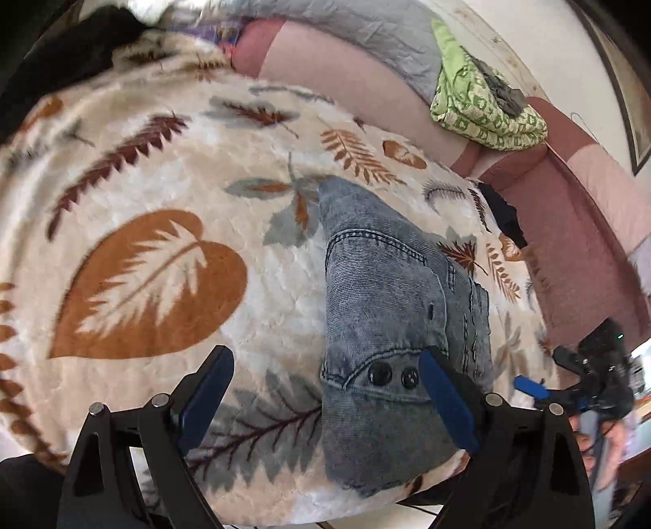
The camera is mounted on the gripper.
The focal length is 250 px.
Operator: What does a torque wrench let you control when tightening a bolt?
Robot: It lets you control how much turning force is applied to the bolt.
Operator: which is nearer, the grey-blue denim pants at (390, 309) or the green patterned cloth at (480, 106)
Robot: grey-blue denim pants
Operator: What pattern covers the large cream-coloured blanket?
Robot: Brown and grey leaves
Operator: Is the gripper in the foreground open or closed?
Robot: Open
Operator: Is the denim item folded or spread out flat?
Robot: The denim item is folded.
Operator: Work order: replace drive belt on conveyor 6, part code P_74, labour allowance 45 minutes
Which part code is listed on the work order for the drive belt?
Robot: The part code listed is P_74.
